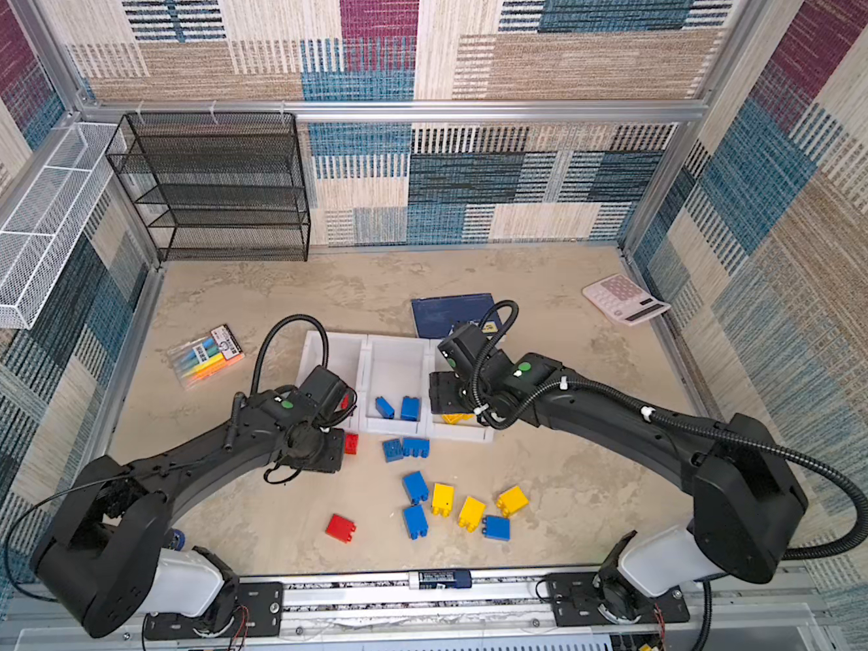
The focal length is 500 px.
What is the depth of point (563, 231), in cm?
124.1
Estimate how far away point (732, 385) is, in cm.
92.6
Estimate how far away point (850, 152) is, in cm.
68.0
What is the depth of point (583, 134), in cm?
103.9
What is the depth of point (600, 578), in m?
0.693
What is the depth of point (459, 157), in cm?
108.0
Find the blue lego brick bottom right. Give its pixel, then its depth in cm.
(499, 528), 81.7 cm
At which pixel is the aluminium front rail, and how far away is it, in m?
(498, 612), 0.748 m
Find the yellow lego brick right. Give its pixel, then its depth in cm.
(513, 501), 82.8 cm
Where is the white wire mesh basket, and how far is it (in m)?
(6, 283), 0.718 m
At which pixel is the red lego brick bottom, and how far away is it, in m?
(342, 528), 0.818 m
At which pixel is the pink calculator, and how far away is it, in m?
(631, 304), 1.088 m
